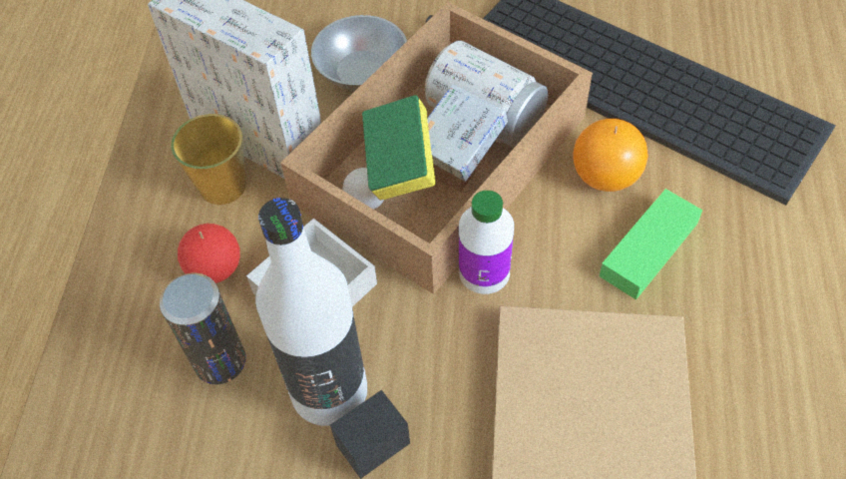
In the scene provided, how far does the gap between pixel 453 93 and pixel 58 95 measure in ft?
4.871

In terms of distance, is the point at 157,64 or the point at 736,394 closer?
the point at 736,394

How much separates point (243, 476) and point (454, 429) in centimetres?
20.3

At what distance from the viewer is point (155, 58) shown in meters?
1.166

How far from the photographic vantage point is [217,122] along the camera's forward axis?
100.8 cm

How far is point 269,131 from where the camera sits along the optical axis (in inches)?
38.77

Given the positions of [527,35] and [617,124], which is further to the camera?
[527,35]

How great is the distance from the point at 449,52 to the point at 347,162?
17.1 centimetres

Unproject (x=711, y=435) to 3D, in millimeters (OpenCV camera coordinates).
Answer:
(273, 185, 867)

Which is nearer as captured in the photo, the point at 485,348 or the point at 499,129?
the point at 485,348

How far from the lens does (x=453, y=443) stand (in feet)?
2.858

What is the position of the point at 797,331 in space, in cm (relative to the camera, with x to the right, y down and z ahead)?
(37.8, 9.3, 92.4)

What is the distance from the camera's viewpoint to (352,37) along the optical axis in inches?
45.37

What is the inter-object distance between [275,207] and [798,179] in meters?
0.630

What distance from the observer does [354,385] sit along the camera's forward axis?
84.8cm

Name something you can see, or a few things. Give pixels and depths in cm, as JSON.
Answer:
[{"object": "box", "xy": [463, 131], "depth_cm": 98.1}, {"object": "keyboard", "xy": [676, 98], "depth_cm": 107.8}]

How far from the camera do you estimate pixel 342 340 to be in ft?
2.524

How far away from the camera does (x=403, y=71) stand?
3.513 ft
